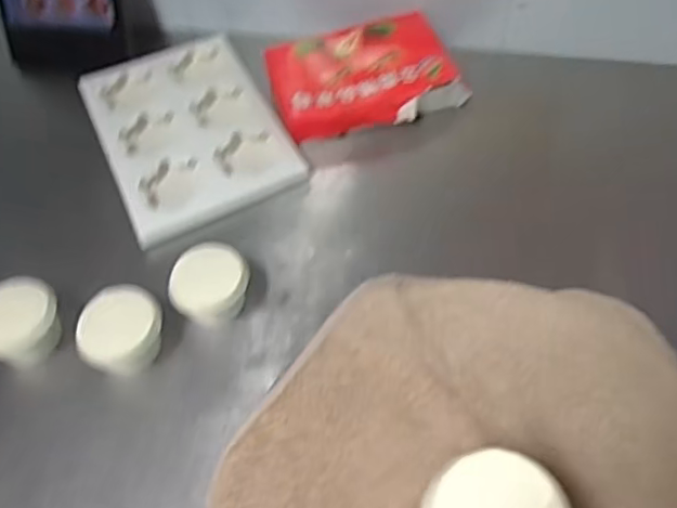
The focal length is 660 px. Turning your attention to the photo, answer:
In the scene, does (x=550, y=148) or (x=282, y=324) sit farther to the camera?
(x=550, y=148)

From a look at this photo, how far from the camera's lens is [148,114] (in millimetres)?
709

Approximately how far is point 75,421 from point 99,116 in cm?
34.6

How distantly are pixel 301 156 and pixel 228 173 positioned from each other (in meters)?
0.078

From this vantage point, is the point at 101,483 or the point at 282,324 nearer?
the point at 101,483

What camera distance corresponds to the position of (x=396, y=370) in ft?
1.356

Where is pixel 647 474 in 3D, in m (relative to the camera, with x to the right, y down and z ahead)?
(0.175, 0.124, 0.379)

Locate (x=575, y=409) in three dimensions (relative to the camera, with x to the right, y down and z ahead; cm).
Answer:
(14.4, 9.3, 40.4)

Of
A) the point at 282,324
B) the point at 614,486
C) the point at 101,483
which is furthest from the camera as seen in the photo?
the point at 282,324

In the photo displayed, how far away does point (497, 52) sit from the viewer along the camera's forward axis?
0.770 m

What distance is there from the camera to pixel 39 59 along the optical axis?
0.782 meters

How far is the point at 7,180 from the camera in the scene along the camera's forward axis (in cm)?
89.0

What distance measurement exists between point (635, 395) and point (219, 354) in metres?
0.339

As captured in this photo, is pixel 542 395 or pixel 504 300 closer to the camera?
pixel 542 395

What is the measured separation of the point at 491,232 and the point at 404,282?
1.575ft

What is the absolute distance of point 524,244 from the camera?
91.1 centimetres

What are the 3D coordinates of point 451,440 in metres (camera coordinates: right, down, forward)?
(0.067, 0.108, 0.394)

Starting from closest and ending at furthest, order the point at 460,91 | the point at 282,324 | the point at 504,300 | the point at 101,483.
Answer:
the point at 504,300 → the point at 101,483 → the point at 282,324 → the point at 460,91

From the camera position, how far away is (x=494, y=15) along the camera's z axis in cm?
73.4

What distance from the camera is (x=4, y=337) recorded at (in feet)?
1.825

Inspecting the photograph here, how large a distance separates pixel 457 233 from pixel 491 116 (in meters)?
0.169

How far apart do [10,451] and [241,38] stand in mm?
488

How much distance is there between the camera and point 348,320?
17.17 inches
